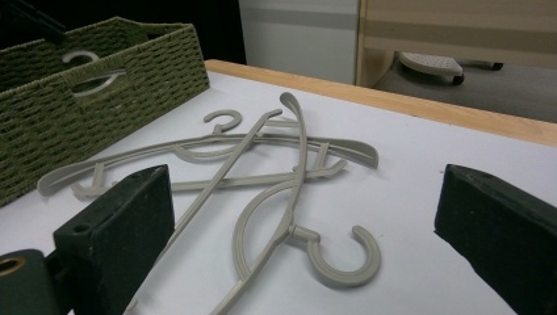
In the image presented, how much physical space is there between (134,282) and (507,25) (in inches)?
56.99

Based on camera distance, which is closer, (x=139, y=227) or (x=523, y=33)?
(x=139, y=227)

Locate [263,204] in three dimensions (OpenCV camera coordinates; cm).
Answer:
(-1.6, 5.1, 31.7)

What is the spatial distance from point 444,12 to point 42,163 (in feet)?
4.633

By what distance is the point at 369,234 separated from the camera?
10.45 inches

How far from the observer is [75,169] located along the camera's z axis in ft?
1.247

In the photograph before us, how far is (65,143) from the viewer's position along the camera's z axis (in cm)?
39.0

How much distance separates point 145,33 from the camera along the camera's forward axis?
1.947 feet

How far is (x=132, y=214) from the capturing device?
7.1 cm

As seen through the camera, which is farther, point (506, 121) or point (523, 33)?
point (523, 33)

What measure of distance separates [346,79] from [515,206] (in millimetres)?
1588

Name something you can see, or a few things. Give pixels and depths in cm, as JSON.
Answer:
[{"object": "basket", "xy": [132, 72], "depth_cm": 44.0}]

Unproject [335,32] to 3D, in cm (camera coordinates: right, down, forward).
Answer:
(29.5, -64.0, 144.0)

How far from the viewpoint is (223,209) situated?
0.316 m

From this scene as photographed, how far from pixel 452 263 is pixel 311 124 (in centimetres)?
25.5

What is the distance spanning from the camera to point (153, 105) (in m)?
0.481

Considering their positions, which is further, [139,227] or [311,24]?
[311,24]

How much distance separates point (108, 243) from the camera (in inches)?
2.46
